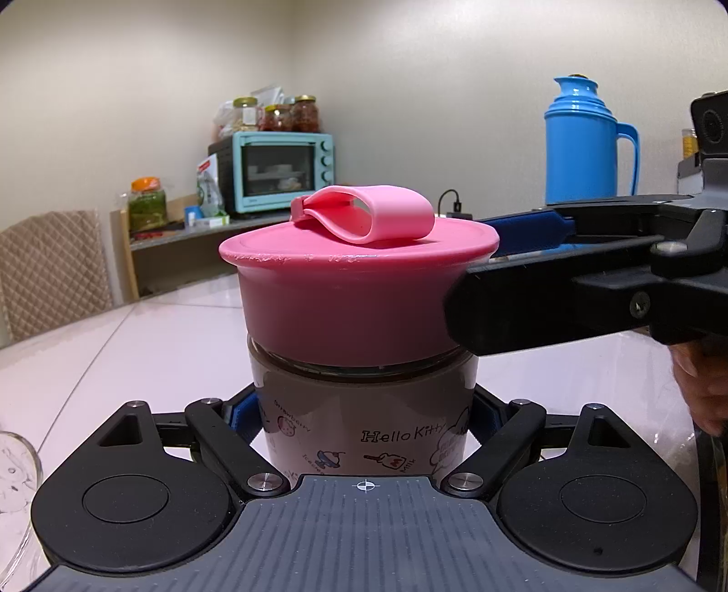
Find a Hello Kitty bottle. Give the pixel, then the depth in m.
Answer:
(364, 424), 0.084 m

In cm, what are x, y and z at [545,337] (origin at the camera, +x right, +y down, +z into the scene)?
(3.6, 0.7, 6.1)

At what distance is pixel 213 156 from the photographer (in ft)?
3.391

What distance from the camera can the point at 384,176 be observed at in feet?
3.873

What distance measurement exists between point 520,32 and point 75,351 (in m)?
1.255

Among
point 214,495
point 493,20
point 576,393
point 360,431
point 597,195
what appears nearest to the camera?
point 214,495

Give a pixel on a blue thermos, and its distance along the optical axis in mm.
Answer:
(587, 141), 380 mm

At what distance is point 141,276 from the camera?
1.024 metres

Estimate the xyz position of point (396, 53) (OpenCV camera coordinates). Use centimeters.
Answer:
(10.6, -88.5, 98.7)

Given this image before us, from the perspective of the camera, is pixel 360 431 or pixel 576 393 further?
pixel 576 393

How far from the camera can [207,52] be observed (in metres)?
1.024

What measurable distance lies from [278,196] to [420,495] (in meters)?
1.253

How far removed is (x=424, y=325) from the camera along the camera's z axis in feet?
0.255

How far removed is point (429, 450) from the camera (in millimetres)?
93

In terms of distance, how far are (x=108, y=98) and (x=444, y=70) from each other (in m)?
1.195

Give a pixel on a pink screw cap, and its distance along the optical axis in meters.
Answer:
(355, 301), 0.072 meters

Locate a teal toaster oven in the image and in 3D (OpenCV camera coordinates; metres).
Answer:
(278, 171), at (-0.328, -0.479, 1.176)

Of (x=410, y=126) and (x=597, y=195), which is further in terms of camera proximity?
(x=410, y=126)

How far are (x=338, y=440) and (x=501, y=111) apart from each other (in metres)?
1.041

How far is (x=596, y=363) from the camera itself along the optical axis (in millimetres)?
282

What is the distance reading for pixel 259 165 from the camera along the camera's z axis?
1.104 metres
